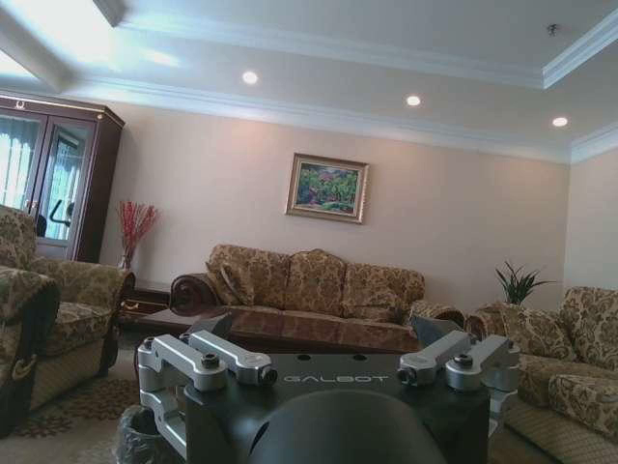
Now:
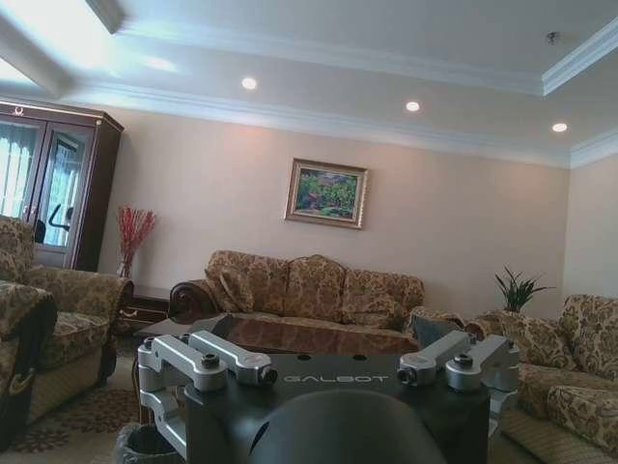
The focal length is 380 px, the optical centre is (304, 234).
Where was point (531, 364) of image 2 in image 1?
[532, 355]
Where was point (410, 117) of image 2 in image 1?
[411, 111]
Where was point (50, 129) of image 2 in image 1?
[51, 122]
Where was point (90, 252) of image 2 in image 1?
[91, 247]
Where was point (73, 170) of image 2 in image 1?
[74, 166]
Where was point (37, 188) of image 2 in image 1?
[38, 183]
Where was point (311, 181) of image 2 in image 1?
[312, 175]
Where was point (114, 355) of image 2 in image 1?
[115, 347]
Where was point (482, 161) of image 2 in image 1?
[482, 156]
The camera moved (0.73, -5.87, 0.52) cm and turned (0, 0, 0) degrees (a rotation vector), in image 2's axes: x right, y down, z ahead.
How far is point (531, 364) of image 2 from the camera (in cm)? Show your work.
Same point in image 1: (532, 355)
Lens distortion: small
Corrected for the turn = (532, 355) rotated by (0, 0, 0) degrees = (532, 355)
Parallax in y = 355 - 364 = -9 px, too small to triangulate
Depth ≈ 234.6 cm
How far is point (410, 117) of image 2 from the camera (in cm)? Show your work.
Same point in image 1: (411, 111)
Lens distortion: small
Corrected for the turn = (411, 111) rotated by (0, 0, 0) degrees = (411, 111)
Parallax in y = 111 - 117 = -6 px, too small to triangulate
Depth ≈ 381.5 cm
